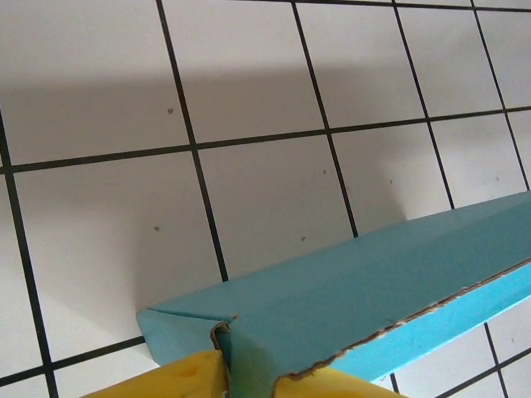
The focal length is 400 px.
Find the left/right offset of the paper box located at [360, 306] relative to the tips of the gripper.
Right: 29 mm
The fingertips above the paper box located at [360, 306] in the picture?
No
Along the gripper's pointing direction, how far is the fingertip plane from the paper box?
About 10 mm
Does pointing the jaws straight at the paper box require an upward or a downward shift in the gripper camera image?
Up
